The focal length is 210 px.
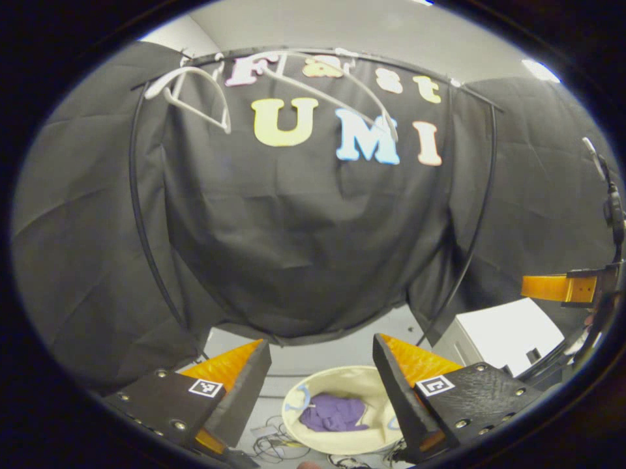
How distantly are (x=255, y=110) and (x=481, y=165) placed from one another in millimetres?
1221

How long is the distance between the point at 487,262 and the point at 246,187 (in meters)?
1.272

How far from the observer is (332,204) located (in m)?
0.906

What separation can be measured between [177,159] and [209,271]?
655 mm

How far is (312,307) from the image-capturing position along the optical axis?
1.005m

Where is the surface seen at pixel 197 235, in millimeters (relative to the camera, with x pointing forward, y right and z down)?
(863, -540, 4)

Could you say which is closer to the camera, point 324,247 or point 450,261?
point 324,247

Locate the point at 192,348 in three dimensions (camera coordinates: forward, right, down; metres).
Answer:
(0.756, -0.607, 0.645)

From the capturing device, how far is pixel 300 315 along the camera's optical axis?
100.5cm

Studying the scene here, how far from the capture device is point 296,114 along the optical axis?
0.839 meters

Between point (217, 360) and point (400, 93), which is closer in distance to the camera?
point (217, 360)

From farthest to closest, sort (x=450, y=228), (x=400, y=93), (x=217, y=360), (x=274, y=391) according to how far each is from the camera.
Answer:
(x=450, y=228) → (x=400, y=93) → (x=274, y=391) → (x=217, y=360)

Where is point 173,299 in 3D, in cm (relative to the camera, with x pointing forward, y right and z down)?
(75.2, -64.0, 33.8)

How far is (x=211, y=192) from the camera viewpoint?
0.824 m

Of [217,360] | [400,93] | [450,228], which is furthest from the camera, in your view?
[450,228]

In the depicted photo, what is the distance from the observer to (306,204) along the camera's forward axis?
2.911 ft

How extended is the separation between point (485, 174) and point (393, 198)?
1.867 feet

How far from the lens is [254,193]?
86.9cm

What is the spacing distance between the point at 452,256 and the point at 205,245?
142.3cm

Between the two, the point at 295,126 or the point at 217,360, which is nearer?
the point at 217,360

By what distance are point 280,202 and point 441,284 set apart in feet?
3.801

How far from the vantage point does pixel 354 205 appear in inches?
36.46

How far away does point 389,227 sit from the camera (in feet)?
3.276
